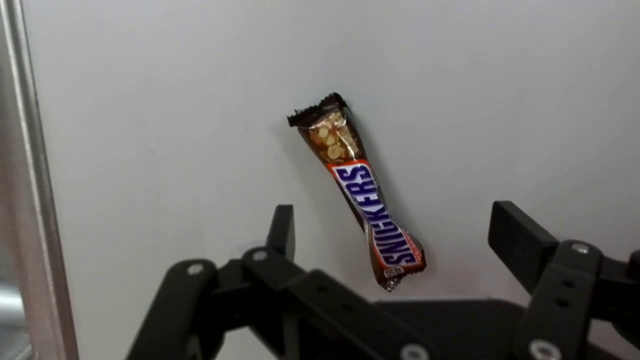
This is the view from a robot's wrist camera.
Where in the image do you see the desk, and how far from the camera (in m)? 169,150, 0.237 metres
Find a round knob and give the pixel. round knob not visible
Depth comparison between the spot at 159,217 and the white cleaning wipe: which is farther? not in frame
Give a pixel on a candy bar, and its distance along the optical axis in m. 363,194, 0.210 metres
